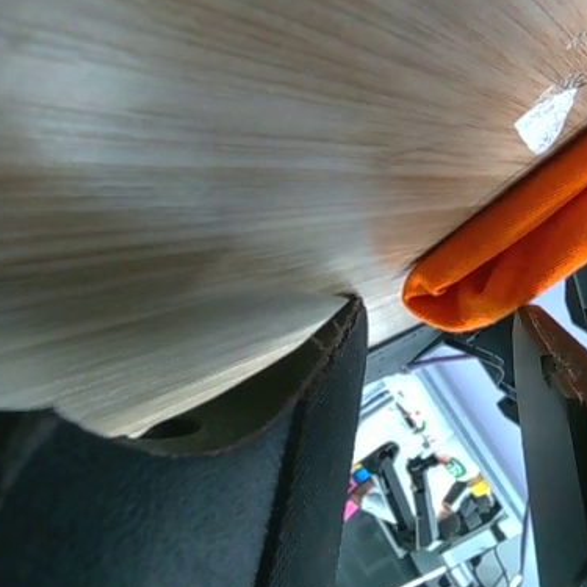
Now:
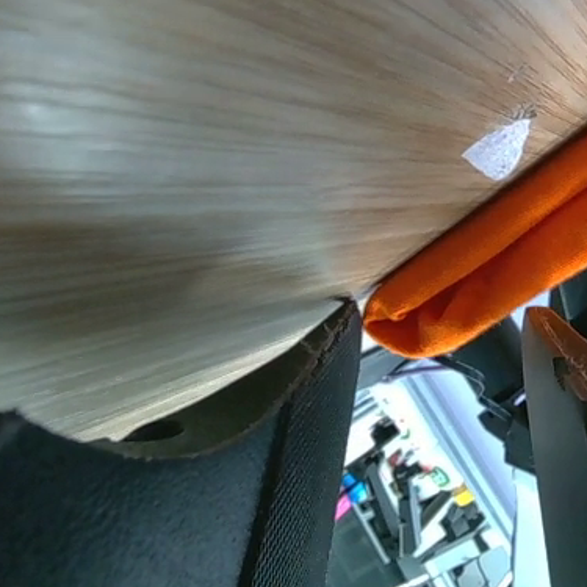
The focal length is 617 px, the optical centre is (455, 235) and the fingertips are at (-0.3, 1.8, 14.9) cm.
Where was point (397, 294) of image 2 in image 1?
[438, 269]
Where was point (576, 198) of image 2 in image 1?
out of view
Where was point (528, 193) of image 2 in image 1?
[565, 167]
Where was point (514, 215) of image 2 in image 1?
[552, 188]
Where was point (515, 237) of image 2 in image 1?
[554, 209]
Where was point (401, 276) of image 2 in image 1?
[442, 251]
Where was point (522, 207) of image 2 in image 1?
[560, 181]
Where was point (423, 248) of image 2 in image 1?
[463, 223]
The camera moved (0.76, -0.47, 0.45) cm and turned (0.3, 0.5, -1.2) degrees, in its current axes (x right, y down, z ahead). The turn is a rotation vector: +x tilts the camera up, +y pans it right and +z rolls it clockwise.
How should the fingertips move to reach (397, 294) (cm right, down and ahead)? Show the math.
Match in image 1: (438, 269)
Lens distortion: small
Without the rotation = (438, 269) rotated by (-0.3, -0.5, 1.2) degrees = (432, 272)
Disparity in x = 432 - 397 = 35 px
Pixels from centre = 432 - 455 = -23 px
Depth = (focal length · move right - pixels from centre · move ahead) / disparity = (617 · 0.76 - (-23) · 0.45) / 35 = (468.92 - (-10.35)) / 35 = 479.27 / 35 = 13.7 cm
Right of the camera = (x - centre x) · depth / focal length = (397 - 455) · 13.7 / 617 = -1.3 cm
Down from the camera = (y - centre y) · depth / focal length = (294 - 235) · 13.7 / 617 = 1.3 cm
Offset = (right, down, depth) - fingertips = (-1.3, 1.3, 13.7) - (-0.3, 1.8, 14.9) = (-1.0, -0.5, -1.2) cm
Between the fingers? maybe
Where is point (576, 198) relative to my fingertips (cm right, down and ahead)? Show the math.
Match in image 1: out of view, so can't triangulate
Estimated depth ≈ 13.1 cm
Right of the camera = (x - centre x) · depth / focal length = (576 - 455) · 13.1 / 617 = 2.6 cm
Down from the camera = (y - centre y) · depth / focal length = (198 - 235) · 13.1 / 617 = -0.8 cm
Offset = (right, down, depth) - fingertips = (2.6, -0.8, 13.1) - (-0.3, 1.8, 14.9) = (2.9, -2.6, -1.8) cm
Between the fingers? no
